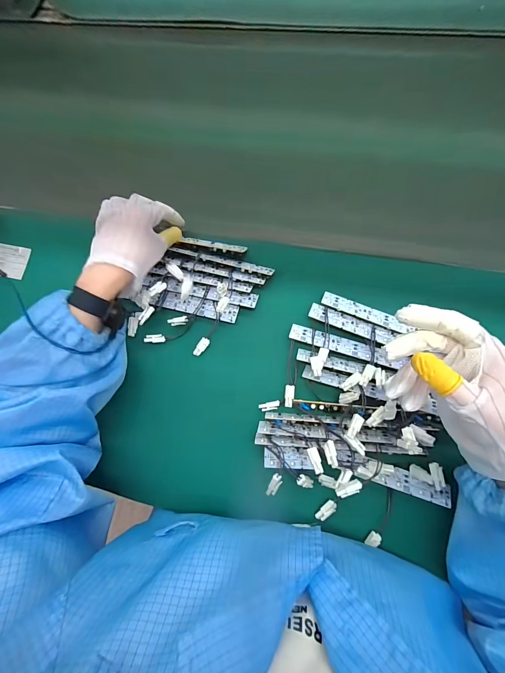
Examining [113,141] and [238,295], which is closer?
[238,295]

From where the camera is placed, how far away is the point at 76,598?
0.208 m

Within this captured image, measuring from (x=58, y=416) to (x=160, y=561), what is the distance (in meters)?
0.163

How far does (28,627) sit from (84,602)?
31mm

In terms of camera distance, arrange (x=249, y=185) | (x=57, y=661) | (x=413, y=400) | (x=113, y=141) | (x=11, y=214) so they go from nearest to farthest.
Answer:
(x=57, y=661), (x=413, y=400), (x=249, y=185), (x=11, y=214), (x=113, y=141)

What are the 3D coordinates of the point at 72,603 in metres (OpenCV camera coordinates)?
(-0.123, 0.182, 0.205)

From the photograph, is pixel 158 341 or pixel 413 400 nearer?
pixel 413 400

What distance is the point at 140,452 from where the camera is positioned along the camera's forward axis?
0.381 metres

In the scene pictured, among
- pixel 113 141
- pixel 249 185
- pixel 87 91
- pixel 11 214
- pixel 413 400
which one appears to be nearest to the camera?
pixel 413 400

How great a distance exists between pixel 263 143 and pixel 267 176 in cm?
4.8

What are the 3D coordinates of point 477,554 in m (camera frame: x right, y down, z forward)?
(0.211, 0.204, 0.281)

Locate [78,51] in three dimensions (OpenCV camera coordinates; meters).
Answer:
(-0.355, -0.582, 0.613)

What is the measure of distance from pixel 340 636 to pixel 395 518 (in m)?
0.183

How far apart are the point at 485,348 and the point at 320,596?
21.5 cm

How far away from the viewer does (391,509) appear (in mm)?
339

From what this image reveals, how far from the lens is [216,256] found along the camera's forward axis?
0.406m

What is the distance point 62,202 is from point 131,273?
0.511 meters

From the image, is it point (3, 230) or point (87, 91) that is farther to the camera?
point (87, 91)

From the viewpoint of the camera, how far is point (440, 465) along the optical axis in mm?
321

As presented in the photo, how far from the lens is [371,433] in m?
0.348

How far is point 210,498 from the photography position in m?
0.374

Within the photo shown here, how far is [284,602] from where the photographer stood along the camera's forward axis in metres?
0.182

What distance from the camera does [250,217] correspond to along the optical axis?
0.522 meters
